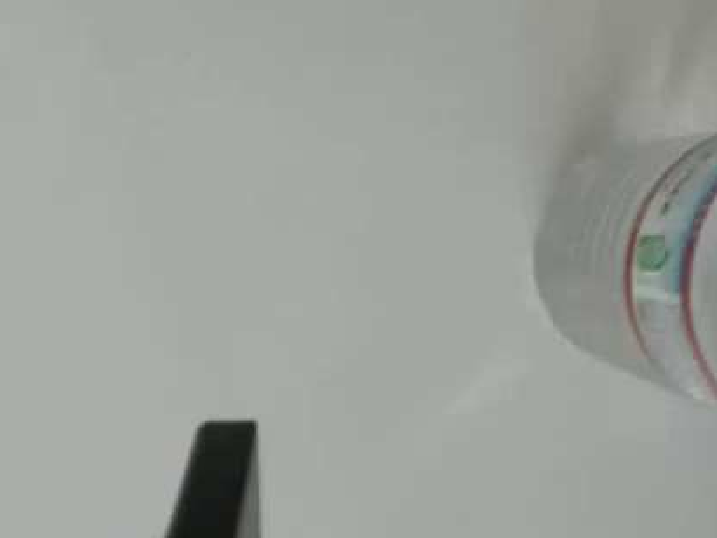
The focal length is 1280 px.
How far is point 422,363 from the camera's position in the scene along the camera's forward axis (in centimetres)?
37.3

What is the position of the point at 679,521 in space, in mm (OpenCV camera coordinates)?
(97, 77, 384)

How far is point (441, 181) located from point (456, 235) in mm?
16

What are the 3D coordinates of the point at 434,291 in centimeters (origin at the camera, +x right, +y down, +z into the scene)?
(2.2, 0.7, 37.2)

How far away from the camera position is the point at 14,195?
0.359 meters

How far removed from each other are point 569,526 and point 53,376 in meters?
0.159

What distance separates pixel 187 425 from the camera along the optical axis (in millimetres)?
368

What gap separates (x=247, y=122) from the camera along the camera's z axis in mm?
363

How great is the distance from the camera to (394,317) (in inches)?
14.62

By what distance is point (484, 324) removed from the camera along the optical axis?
0.374 meters

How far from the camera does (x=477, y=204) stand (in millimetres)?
371

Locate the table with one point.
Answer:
[30,4]

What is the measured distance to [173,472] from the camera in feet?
1.210

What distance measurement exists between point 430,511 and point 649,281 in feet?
0.473

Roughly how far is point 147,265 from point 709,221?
17.9cm
